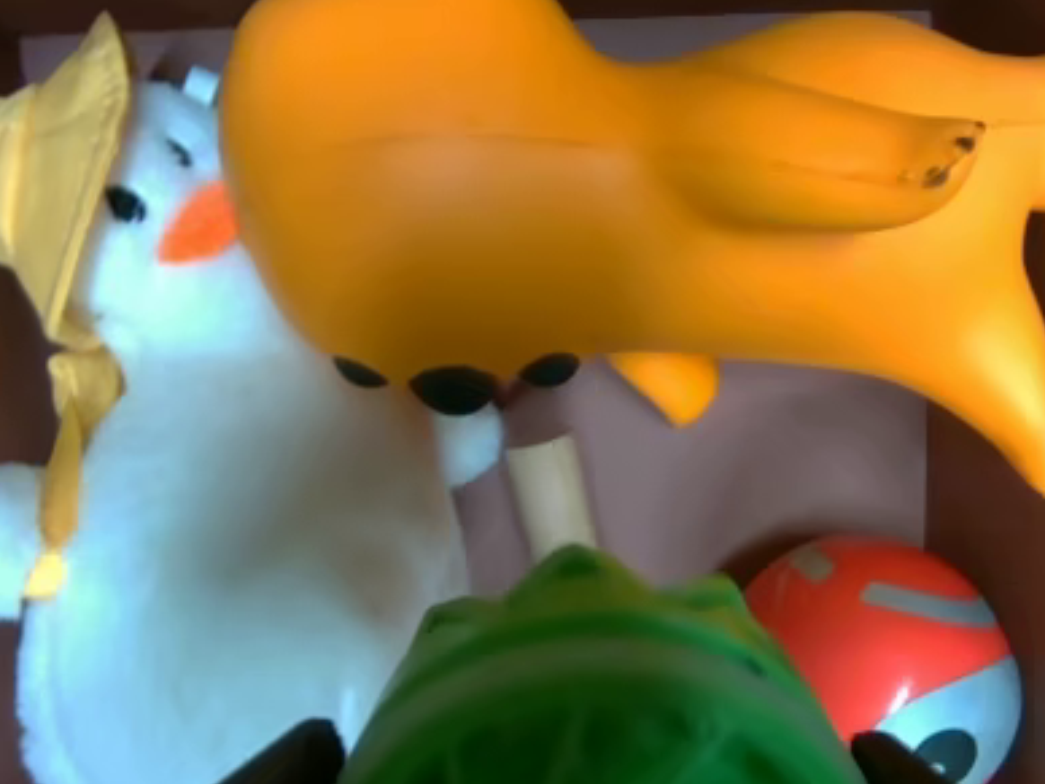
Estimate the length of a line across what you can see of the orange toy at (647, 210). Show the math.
Actual size ≈ 12.4 cm
Edges: (227, 153), (1022, 261)
Apparent size = √((1022 − 227)² + (261 − 153)²) = 802 px
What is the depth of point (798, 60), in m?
0.13
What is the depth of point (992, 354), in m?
0.15
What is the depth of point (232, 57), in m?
0.12
